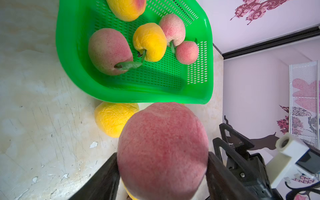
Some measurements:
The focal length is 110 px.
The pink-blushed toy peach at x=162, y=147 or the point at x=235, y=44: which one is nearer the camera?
pink-blushed toy peach at x=162, y=147
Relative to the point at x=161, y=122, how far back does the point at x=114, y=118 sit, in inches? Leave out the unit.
4.0
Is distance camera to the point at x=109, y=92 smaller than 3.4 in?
Nope
